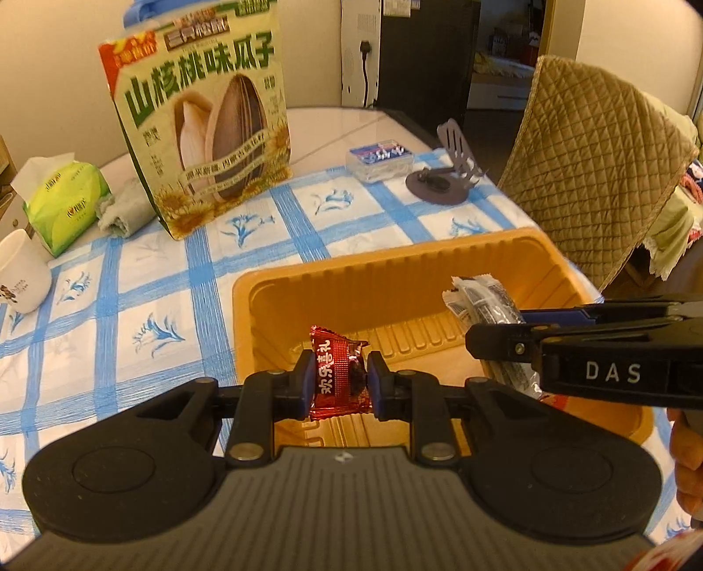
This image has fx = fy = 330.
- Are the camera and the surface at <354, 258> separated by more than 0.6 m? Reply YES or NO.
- NO
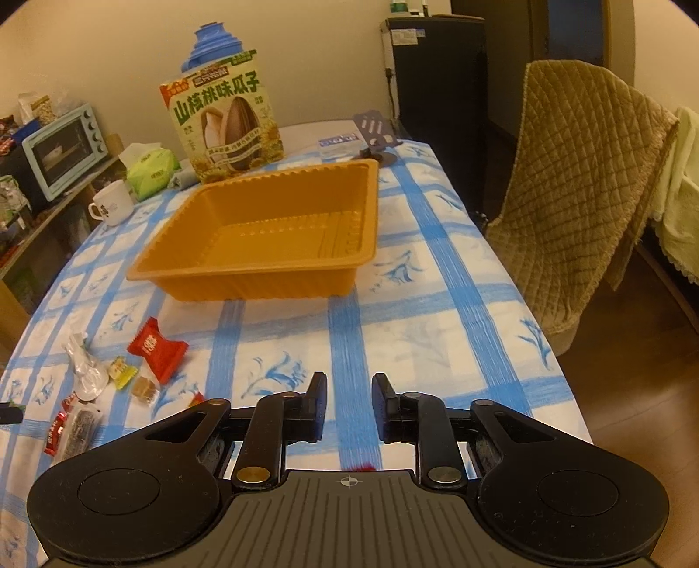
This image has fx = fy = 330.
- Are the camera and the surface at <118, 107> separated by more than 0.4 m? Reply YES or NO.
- YES
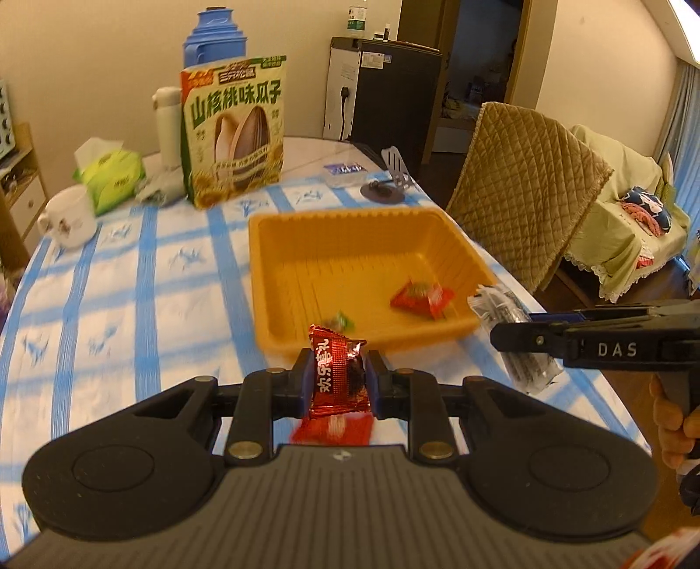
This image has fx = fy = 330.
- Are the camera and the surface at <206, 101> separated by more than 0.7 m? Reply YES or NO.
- NO
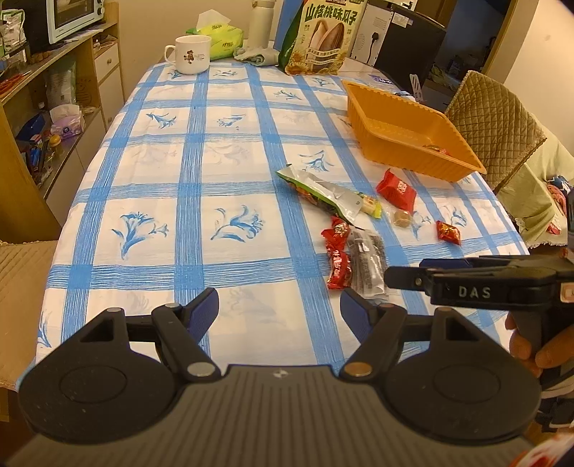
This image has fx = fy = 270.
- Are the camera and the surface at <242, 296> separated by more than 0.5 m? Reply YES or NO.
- NO
